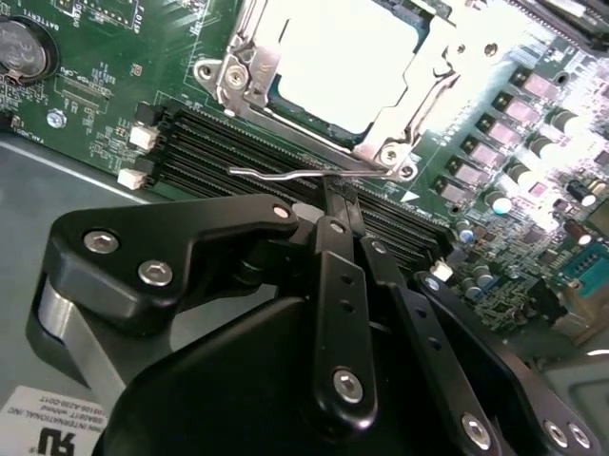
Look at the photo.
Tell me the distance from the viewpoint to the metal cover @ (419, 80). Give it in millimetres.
Around 141 millimetres.
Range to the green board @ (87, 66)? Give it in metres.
Around 0.149 metres.
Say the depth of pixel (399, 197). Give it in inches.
Around 6.9 inches.
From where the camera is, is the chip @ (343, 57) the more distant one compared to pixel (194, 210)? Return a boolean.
True
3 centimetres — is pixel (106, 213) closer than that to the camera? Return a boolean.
False
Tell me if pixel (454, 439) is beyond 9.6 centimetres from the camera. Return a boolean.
False
